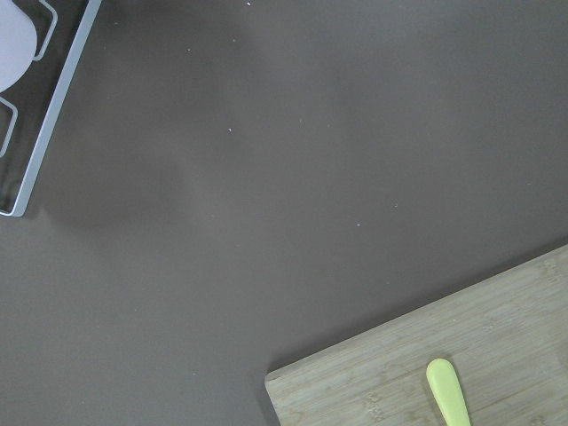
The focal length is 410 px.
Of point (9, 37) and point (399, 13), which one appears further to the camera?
point (399, 13)

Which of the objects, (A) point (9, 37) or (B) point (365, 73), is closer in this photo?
(A) point (9, 37)

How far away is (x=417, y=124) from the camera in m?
0.346

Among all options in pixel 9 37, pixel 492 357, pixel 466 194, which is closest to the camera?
pixel 9 37

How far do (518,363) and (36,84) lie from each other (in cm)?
44.4

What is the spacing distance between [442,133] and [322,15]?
0.466 feet

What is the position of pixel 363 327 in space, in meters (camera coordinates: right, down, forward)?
(0.064, 0.091, 0.336)

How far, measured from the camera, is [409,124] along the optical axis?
13.61 inches

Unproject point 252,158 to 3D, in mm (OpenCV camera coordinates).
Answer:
(-27, -47, 343)

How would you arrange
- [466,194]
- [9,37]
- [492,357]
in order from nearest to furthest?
[9,37], [492,357], [466,194]

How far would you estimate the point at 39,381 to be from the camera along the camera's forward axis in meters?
0.332

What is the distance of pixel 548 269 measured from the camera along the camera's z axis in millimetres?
325

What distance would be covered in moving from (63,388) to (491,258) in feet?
1.194

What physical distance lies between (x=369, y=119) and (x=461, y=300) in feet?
0.535

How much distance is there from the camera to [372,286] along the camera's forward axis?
0.338m

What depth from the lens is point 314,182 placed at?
34.3 centimetres

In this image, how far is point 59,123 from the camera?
34.3 centimetres

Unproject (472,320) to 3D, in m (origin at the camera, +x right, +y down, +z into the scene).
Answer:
(0.147, 0.082, 0.322)

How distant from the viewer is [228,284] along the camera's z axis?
33.8cm

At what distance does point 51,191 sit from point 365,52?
28.6 centimetres

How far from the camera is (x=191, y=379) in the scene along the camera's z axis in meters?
0.333

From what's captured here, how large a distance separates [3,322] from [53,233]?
3.24 inches
